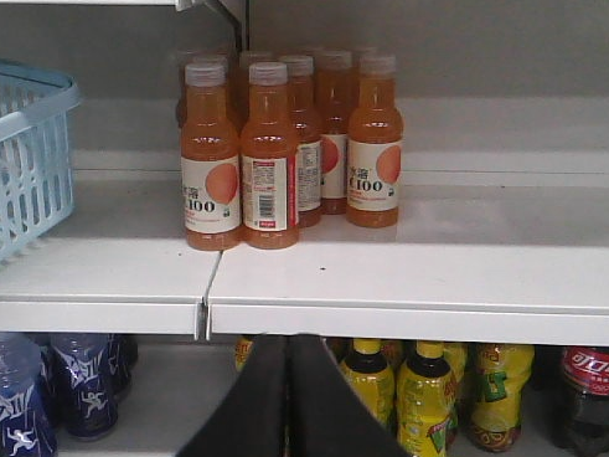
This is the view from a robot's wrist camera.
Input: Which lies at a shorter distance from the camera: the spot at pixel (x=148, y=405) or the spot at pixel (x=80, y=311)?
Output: the spot at pixel (x=80, y=311)
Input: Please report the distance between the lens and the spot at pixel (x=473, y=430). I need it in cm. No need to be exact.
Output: approx. 81 cm
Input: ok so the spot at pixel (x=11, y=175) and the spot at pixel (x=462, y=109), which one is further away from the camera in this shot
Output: the spot at pixel (x=462, y=109)
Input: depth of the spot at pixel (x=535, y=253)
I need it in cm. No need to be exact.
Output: approx. 67 cm
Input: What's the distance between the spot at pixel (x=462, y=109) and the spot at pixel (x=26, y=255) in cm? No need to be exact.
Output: approx. 57 cm
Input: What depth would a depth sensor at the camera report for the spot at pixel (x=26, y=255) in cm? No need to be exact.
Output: approx. 66 cm
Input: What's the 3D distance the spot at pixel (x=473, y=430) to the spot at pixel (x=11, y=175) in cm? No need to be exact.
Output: approx. 63 cm
